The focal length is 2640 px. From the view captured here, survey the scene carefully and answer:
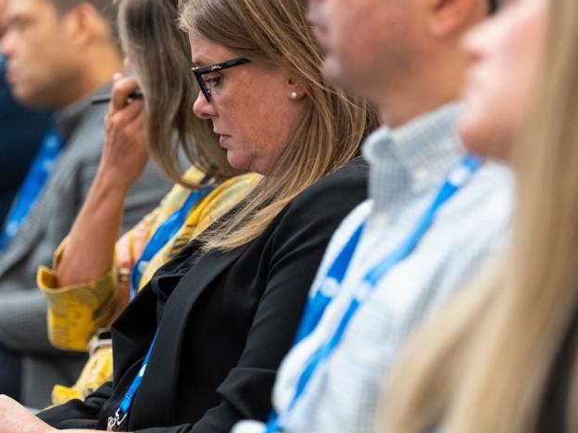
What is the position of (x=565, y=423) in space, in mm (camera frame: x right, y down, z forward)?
(203, 152, 1951)

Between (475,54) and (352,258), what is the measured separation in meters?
0.56

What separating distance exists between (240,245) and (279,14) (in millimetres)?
372

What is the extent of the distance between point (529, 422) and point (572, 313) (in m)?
0.09

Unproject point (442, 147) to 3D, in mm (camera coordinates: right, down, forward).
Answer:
(144, -65, 2496)

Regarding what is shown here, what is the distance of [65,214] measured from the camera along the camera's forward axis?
5563 millimetres

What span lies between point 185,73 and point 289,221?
3.82ft

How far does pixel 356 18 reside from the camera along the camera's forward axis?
245 centimetres

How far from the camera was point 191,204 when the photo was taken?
433 centimetres

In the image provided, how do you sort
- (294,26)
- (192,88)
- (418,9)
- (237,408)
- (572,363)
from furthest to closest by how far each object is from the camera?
1. (192,88)
2. (294,26)
3. (237,408)
4. (418,9)
5. (572,363)

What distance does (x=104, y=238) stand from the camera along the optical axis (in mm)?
4804

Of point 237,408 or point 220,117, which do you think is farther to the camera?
point 220,117

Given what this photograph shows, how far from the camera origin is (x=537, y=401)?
1967 millimetres

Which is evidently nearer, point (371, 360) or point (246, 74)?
point (371, 360)

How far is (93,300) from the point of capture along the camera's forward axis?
4818mm

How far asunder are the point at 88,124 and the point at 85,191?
37 cm

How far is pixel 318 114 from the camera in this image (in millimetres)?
3640

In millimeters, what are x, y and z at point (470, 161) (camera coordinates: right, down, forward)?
(170, -51, 2476)

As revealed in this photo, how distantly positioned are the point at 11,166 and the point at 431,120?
18.3 ft

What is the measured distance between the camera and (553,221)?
1972 mm

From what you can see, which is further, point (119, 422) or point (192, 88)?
point (192, 88)

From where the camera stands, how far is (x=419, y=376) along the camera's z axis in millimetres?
2060

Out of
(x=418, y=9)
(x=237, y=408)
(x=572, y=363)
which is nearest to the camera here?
(x=572, y=363)
